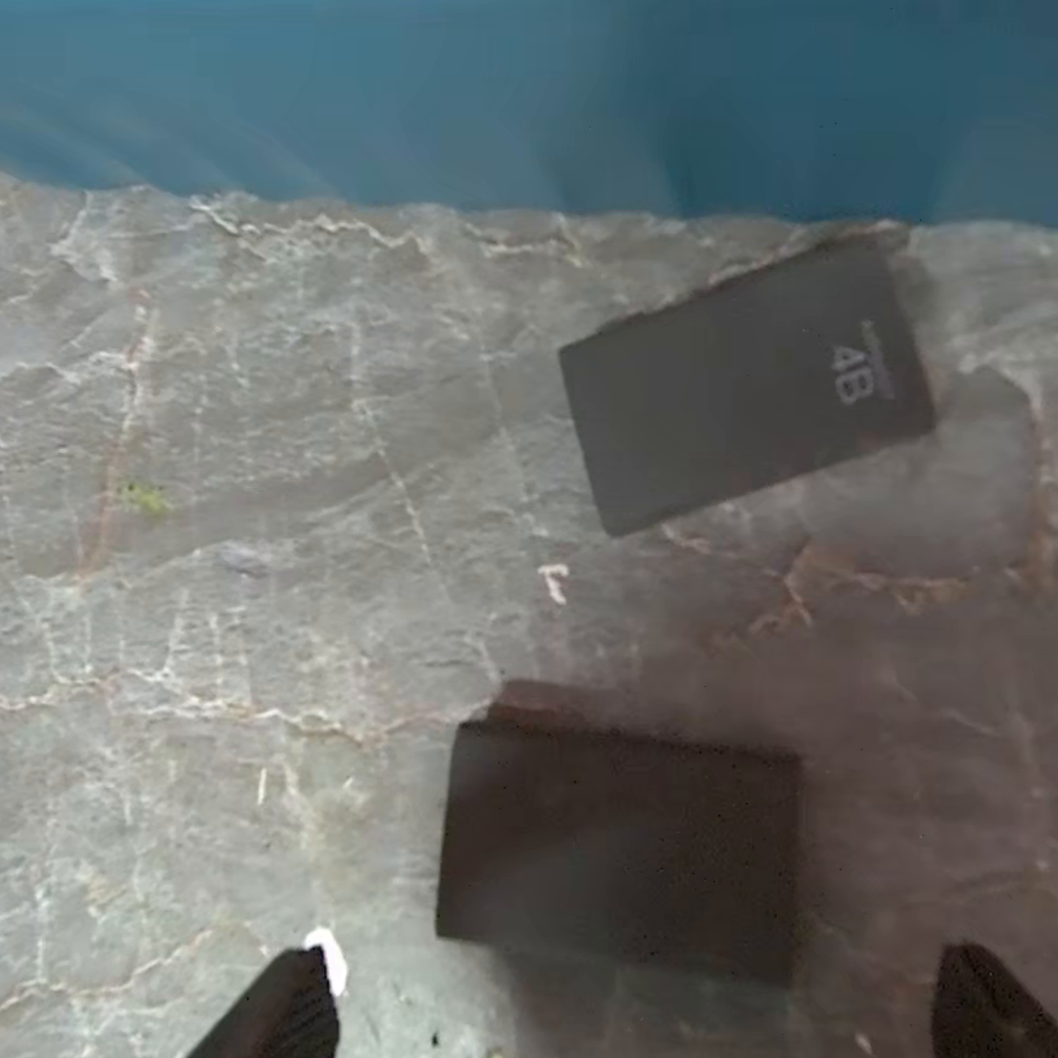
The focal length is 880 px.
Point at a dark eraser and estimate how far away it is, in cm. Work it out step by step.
Position in the image: (617, 846)
Endpoints: (443, 827), (796, 871)
Apparent size = √((796 − 443)² + (871 − 827)²) = 356 px
Physical size ≈ 4.4 cm
Depth = focal length × physical size ÷ apparent size = 880 × 4.4 ÷ 356 = 10.9 cm
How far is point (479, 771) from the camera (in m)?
0.111
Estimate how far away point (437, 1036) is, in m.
0.117
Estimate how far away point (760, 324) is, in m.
0.113
